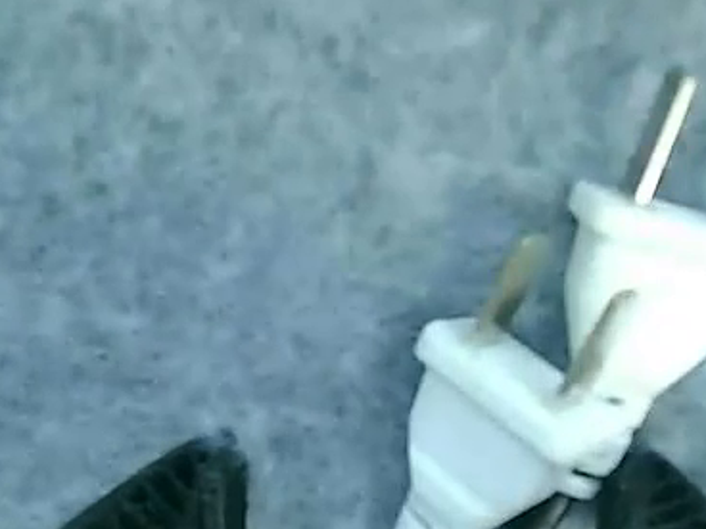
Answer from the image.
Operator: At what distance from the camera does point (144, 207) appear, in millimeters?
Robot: 110 millimeters
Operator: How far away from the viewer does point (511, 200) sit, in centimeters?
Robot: 10.8 centimeters
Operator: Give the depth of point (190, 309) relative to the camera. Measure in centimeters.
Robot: 11.2 centimeters
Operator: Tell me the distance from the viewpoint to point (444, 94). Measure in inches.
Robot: 4.2 inches
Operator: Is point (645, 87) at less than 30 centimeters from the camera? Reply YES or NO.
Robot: YES
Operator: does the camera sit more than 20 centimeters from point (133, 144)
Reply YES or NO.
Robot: NO
